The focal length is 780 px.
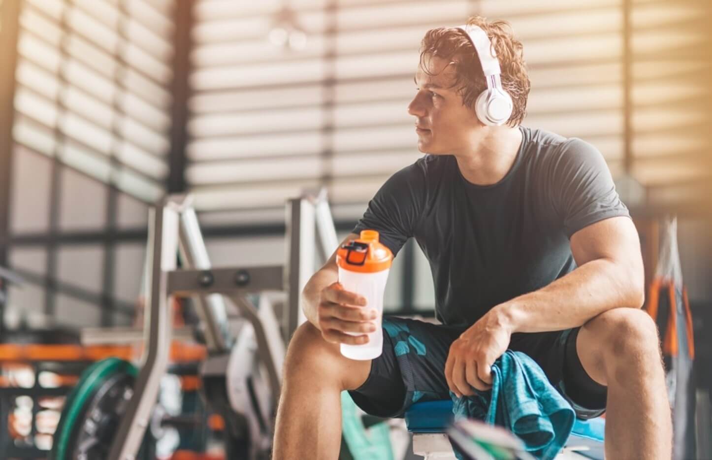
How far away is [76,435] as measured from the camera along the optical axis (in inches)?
99.2

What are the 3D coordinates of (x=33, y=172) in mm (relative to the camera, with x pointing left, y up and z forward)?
(2567, 460, 6168)

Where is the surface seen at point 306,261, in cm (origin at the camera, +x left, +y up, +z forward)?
(16, -10, 245)

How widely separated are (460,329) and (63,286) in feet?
17.5

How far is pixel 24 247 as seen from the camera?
612 centimetres

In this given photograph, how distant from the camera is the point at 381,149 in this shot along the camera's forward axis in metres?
5.79

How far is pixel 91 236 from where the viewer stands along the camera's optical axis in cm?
630

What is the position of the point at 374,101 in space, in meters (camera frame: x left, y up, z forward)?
(-0.14, 0.97, 5.89)

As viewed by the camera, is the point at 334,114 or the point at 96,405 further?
the point at 334,114

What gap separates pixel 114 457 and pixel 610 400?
1.74 m

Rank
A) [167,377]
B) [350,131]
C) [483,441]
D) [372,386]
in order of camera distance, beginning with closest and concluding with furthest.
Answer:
[483,441] → [372,386] → [167,377] → [350,131]

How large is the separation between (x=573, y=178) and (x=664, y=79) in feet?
13.5

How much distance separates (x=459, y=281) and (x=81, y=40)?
5646 millimetres

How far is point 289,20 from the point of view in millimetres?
5941

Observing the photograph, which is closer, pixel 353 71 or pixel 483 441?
pixel 483 441

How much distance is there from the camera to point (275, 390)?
239 centimetres

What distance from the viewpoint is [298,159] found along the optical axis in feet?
19.9

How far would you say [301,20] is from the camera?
20.2 feet

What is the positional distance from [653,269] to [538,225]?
2487 mm

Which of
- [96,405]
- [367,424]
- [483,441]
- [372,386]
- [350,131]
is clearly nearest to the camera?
[483,441]

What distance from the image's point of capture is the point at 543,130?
1.54 meters

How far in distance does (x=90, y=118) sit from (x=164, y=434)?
3.74 m

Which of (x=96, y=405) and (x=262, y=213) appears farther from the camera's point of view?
(x=262, y=213)
